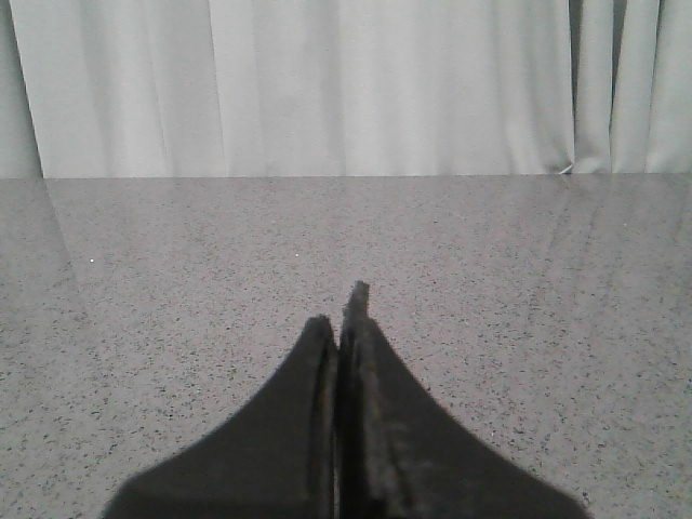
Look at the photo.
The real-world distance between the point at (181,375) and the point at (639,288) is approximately 40.7 centimetres.
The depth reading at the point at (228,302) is 48.4 centimetres.
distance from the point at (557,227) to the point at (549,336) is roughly 23.5 centimetres
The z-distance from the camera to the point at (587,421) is 34.0 centimetres.
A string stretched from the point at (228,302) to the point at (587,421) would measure 30.4 centimetres.
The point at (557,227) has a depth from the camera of 62.4 centimetres.
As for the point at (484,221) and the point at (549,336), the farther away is the point at (484,221).
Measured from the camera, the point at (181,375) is 39.1 centimetres away.
